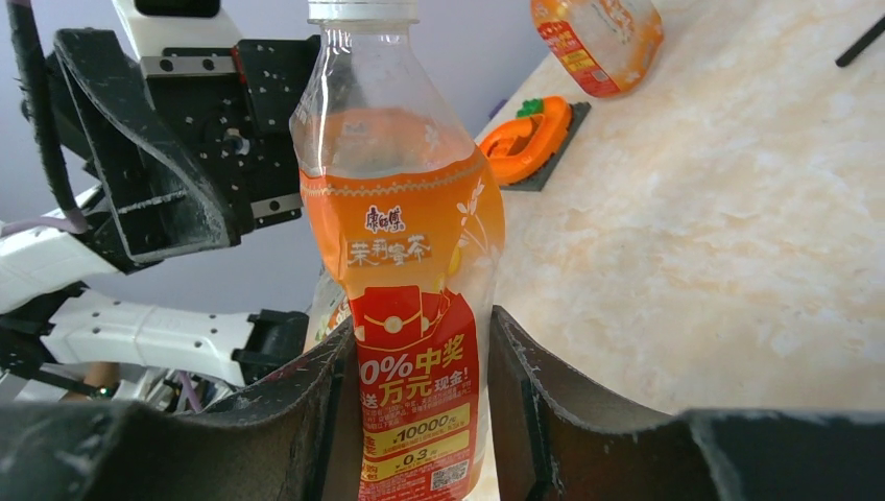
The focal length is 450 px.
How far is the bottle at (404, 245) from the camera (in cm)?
12.6
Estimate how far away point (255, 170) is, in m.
0.236
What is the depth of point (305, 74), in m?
0.248
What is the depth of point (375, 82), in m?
0.119
